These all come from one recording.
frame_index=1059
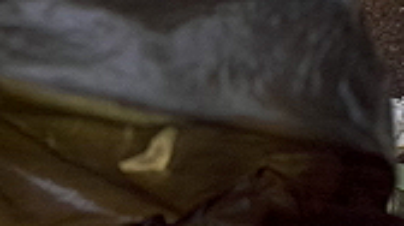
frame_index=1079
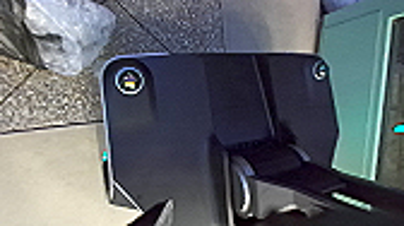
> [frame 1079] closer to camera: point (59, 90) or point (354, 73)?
Point (59, 90).
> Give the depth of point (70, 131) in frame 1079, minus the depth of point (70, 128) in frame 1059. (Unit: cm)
49.6 cm.
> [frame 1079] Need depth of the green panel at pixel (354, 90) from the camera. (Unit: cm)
84.0 cm.
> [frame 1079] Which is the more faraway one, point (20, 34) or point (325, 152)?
Point (325, 152).
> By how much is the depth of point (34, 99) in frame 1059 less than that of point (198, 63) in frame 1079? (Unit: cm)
35.3 cm.
